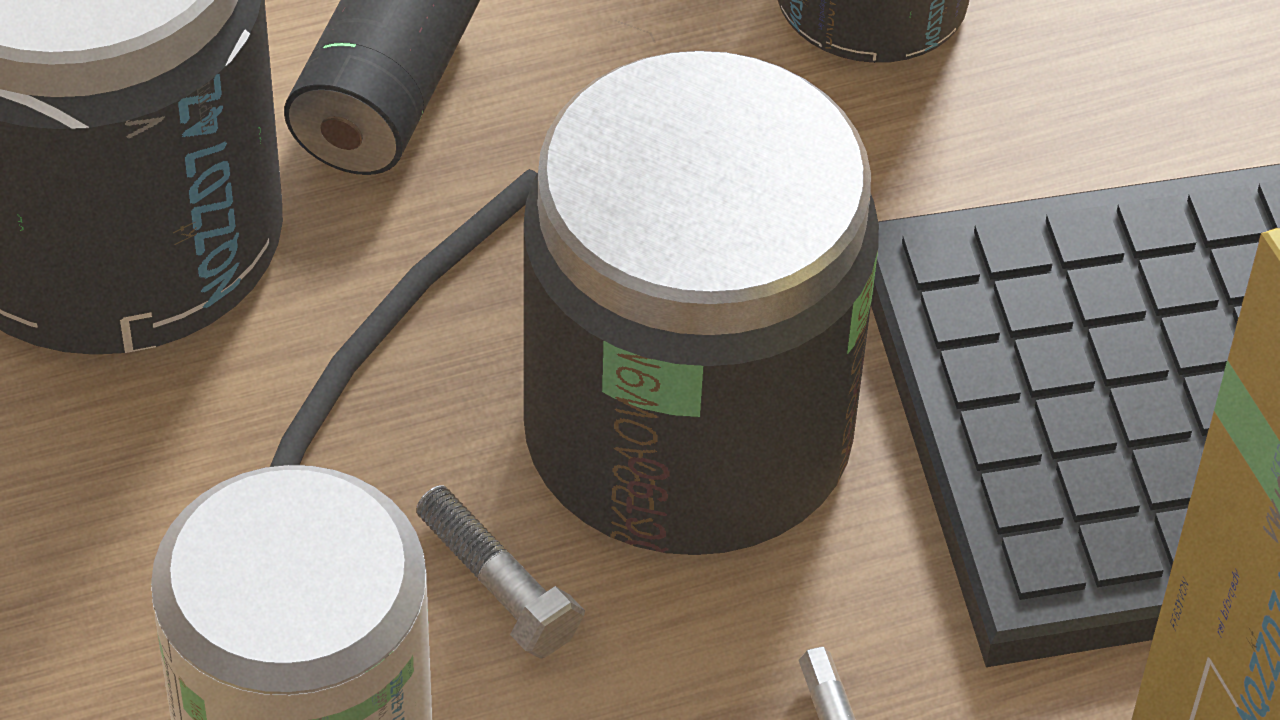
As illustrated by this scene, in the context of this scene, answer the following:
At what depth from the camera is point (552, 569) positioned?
821mm

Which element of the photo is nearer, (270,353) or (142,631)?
(142,631)

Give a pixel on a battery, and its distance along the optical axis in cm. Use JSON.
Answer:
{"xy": [373, 79], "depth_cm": 87.3}

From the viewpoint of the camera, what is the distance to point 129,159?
0.80 meters

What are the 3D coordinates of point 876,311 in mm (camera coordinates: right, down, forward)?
(60, -12, 865)

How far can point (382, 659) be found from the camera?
0.65m

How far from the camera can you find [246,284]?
859 millimetres

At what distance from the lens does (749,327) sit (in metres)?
0.76

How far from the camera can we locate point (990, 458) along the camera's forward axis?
0.82 m

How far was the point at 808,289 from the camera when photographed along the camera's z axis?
2.475ft

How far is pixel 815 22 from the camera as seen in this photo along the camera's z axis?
0.92m

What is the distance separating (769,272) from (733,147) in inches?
1.46

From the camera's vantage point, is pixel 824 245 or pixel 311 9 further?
pixel 311 9

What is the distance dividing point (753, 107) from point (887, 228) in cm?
10.2

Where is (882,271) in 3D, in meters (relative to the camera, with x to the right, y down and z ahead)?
(0.061, -0.022, 0.862)

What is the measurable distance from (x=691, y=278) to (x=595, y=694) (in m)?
0.11

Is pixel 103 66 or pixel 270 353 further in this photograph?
pixel 270 353

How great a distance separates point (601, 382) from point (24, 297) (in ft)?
0.51
